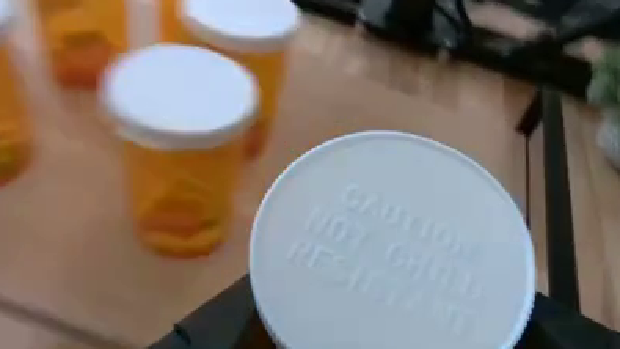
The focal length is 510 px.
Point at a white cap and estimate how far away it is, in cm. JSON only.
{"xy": [394, 275], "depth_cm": 7.8}
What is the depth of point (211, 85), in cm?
15.9
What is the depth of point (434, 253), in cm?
7.9
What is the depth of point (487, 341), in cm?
7.4
